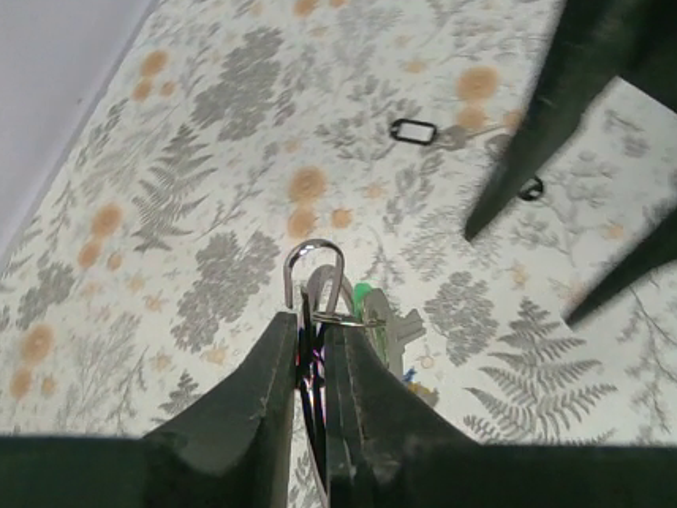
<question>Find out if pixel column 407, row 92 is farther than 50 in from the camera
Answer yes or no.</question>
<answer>No.</answer>
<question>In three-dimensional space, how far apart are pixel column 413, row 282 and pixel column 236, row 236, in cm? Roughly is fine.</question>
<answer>18</answer>
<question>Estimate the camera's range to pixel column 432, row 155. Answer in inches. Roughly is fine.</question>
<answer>22</answer>
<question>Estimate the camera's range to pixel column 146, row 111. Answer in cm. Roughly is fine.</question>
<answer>71</answer>
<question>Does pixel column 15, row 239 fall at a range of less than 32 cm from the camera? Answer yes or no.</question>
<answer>No.</answer>
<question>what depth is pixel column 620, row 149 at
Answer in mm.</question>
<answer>491</answer>
